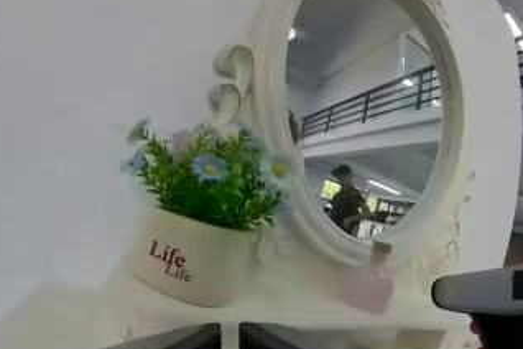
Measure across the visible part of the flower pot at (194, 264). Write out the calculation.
True size ≈ 7.3 cm
Edges: (178, 298), (198, 222)
Apparent size = sqrt((198 - 178)^2 + (298 - 222)^2) = 79 px
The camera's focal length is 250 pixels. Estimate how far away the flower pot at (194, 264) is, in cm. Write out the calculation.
Distance = focal length * true size / apparent size = 250 * 7.3 / 79 = 23.1 cm
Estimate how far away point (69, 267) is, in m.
0.336
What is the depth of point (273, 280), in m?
0.367
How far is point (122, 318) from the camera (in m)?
0.218
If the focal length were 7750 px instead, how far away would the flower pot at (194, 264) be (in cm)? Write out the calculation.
Distance = focal length * true size / apparent size = 7750 * 7.3 / 79 = 716.1 cm
